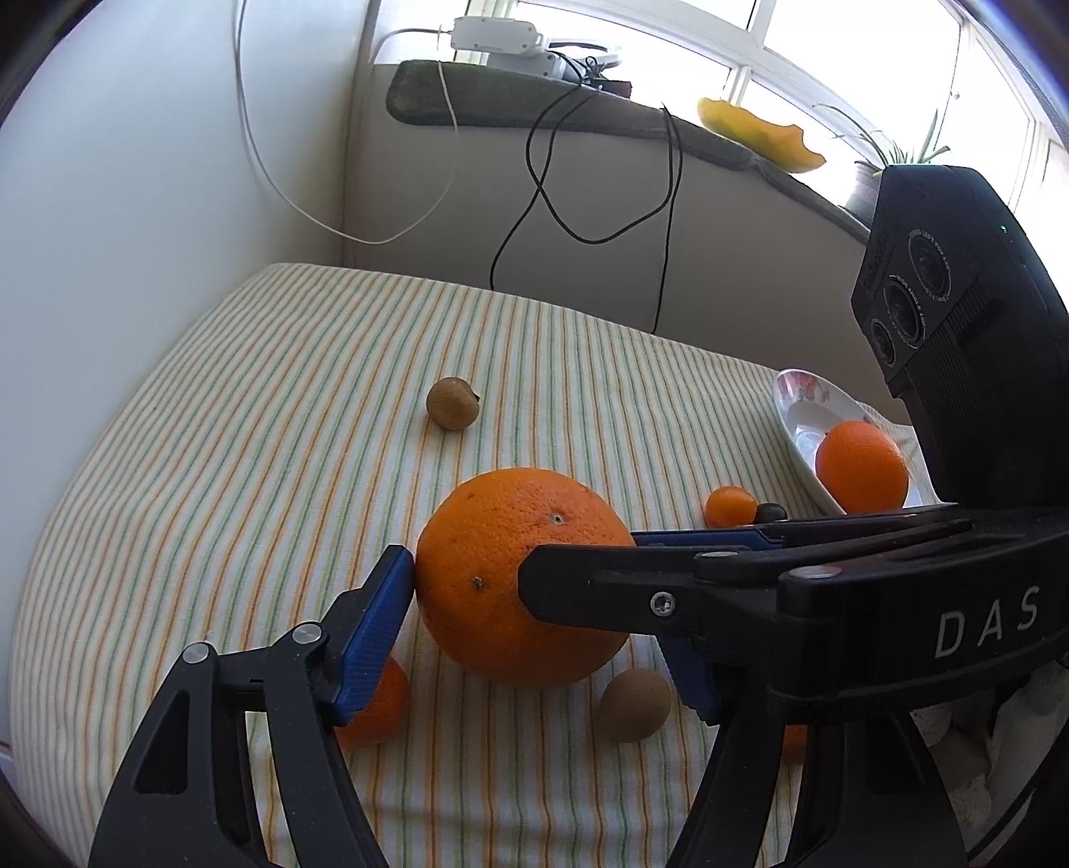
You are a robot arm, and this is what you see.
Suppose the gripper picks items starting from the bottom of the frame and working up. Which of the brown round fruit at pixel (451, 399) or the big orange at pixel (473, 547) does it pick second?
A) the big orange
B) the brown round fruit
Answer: B)
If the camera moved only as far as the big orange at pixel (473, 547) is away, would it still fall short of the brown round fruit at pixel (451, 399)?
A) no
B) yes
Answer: B)
